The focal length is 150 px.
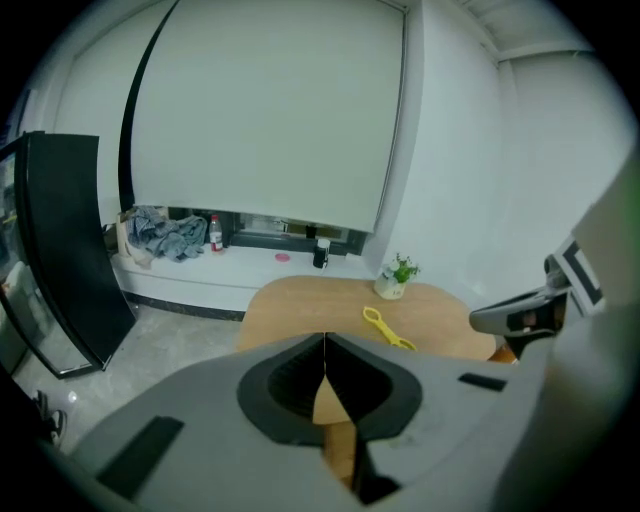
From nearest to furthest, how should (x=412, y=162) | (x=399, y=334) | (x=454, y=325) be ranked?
(x=399, y=334) < (x=454, y=325) < (x=412, y=162)

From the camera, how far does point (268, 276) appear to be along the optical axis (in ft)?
2.386

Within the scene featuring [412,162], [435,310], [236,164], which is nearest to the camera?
[435,310]

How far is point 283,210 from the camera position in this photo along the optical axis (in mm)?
772

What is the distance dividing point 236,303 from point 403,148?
1.230 meters

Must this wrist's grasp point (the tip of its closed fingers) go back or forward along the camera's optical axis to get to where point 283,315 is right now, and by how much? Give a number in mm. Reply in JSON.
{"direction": "forward", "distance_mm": 295}

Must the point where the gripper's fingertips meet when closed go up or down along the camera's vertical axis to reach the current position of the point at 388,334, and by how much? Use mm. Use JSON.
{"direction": "down", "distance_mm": 172}

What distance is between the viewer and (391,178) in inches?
28.93

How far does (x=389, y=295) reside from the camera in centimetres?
55.0

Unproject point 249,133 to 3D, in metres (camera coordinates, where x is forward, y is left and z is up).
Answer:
(0.590, 0.357, 0.618)

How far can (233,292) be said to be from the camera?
730 mm

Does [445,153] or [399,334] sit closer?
[399,334]

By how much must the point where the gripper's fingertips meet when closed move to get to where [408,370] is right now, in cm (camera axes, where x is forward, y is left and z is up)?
(-5.7, -3.1, 0.2)

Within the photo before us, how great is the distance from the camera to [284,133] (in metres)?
0.611

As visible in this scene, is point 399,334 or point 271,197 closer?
point 399,334

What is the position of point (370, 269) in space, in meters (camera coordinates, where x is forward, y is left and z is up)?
(0.921, -0.313, -0.082)

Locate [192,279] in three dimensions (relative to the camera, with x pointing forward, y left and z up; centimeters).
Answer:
(65.7, 68.2, -12.2)

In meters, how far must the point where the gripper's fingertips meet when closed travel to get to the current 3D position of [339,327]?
0.328

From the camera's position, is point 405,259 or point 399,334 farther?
point 405,259

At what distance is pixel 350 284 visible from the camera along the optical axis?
24.47 inches

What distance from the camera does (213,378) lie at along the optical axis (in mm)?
45

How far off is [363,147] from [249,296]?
0.992 m

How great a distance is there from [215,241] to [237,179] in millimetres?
349

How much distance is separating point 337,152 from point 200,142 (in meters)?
0.746

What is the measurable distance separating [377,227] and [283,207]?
21.76 inches

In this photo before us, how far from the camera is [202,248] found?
30.96 inches

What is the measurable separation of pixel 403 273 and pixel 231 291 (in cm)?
81.4
